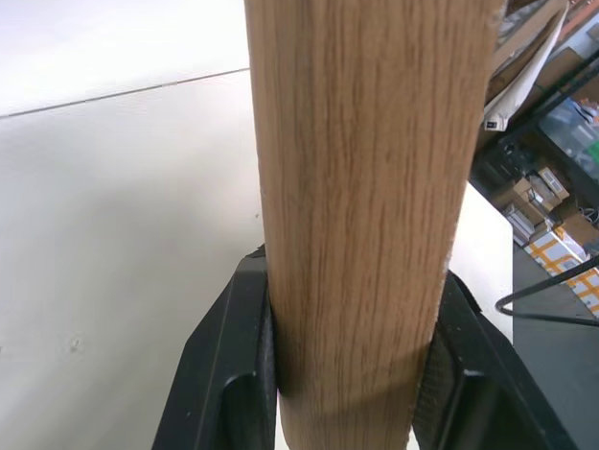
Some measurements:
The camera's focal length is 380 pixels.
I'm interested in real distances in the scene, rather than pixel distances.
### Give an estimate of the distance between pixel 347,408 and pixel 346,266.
approximately 3.1 centimeters

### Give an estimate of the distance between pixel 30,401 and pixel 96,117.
approximately 16.7 centimeters

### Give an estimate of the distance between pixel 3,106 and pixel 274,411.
approximately 23.0 centimeters

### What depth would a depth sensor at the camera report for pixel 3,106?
approximately 20.4 centimeters

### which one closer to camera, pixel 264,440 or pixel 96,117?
pixel 264,440

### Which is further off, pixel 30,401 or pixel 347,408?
pixel 30,401

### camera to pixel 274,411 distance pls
approximately 7.0 centimeters

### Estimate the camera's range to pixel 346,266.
approximately 5.8 centimeters

